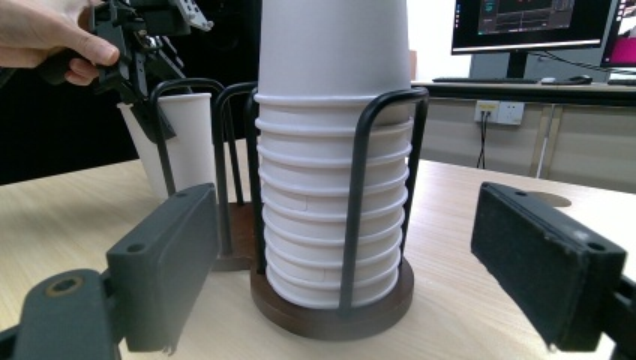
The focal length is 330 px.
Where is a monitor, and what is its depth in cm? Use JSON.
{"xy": [515, 26], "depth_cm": 149.5}
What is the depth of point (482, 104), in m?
1.34
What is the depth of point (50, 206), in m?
0.35
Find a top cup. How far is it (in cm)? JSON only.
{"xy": [335, 41], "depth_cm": 13.9}
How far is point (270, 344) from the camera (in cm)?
17.2
